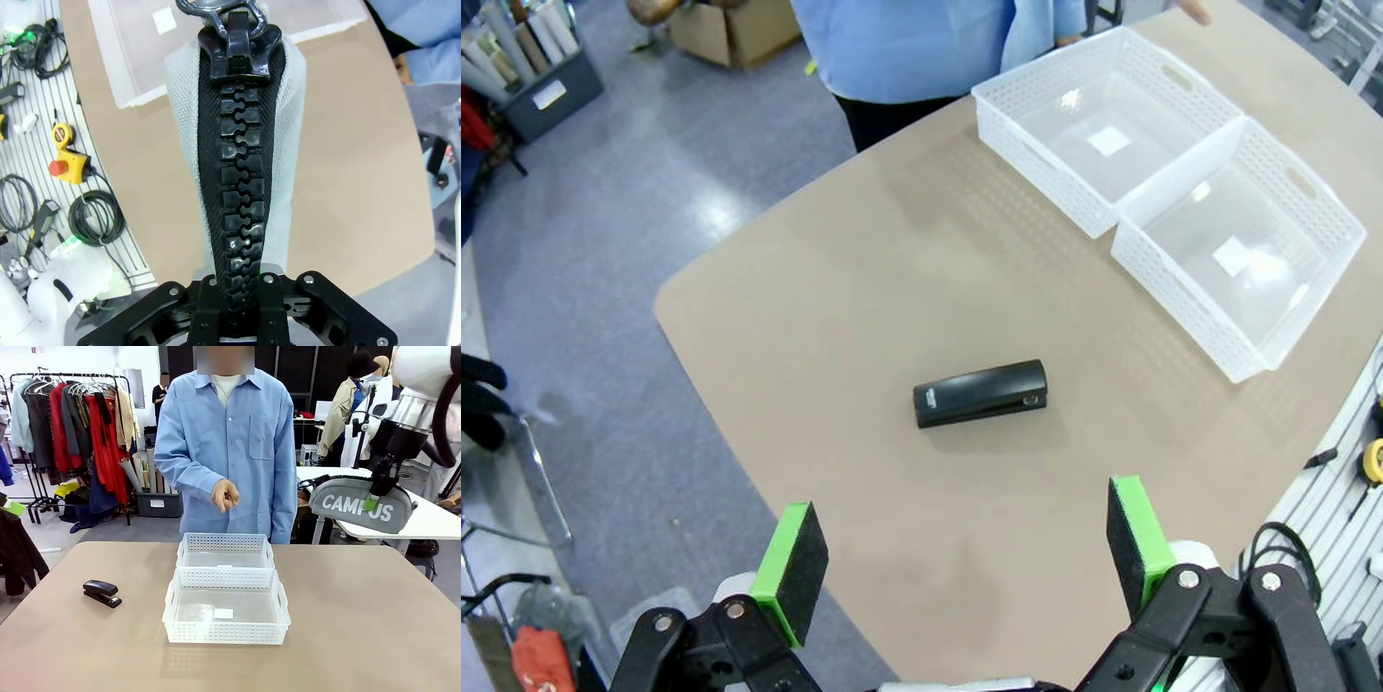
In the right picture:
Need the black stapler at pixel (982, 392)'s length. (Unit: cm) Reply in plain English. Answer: Taking its longest dimension, the black stapler at pixel (982, 392) measures about 11.4 cm.
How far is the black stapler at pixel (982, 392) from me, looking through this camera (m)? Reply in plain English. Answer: Relative to the camera, the black stapler at pixel (982, 392) sits at a depth of 0.434 m.
